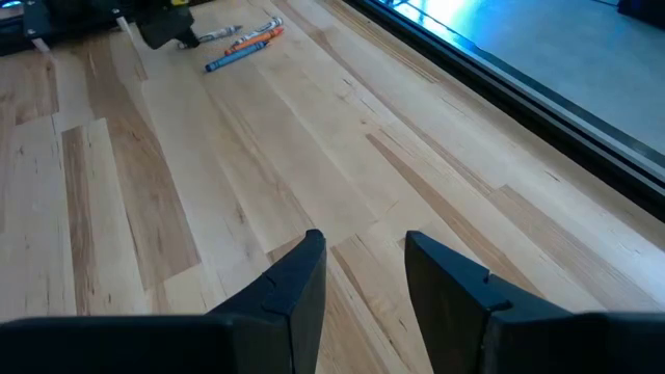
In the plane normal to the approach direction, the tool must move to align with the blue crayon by 12 centimeters left and 7 centimeters up.
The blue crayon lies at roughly 44 centimeters from the camera.
